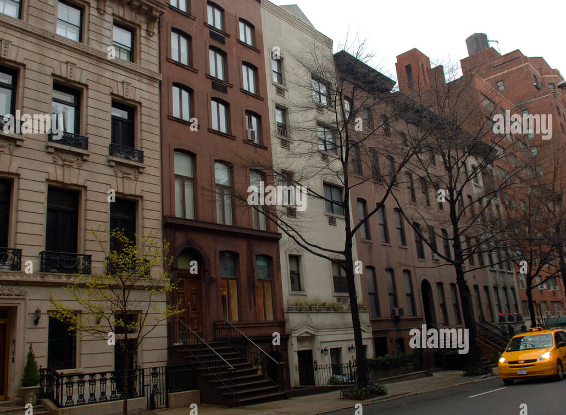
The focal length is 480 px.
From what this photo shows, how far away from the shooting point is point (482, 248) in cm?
4098

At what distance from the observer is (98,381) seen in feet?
49.4

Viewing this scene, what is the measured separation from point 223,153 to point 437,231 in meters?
22.6

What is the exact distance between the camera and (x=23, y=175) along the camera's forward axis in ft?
51.5

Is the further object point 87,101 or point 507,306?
point 507,306

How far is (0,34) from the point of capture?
1622cm

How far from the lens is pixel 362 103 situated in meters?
19.1

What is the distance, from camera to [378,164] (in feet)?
93.0

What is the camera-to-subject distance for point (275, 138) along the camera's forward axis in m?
26.2

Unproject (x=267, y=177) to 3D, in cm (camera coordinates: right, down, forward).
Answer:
(-76, -144, 2306)

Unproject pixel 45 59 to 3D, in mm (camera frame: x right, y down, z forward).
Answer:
(-8486, -5281, 17284)

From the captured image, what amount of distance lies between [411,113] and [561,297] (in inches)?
1836

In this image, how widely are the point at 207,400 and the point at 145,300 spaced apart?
168 inches

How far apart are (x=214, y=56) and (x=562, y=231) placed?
25.9 meters

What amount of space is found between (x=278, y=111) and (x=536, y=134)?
3677cm

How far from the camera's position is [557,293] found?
5672 centimetres

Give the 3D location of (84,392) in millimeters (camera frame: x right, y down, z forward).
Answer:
(-6233, 5807, 14888)

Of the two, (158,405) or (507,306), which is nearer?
(158,405)

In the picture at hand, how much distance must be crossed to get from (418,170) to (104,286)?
102ft

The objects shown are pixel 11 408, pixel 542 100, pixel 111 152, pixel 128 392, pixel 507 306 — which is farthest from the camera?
pixel 542 100

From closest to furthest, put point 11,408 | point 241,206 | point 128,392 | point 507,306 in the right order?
point 11,408, point 128,392, point 241,206, point 507,306

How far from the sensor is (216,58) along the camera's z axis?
80.6 feet

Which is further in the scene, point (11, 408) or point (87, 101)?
point (87, 101)
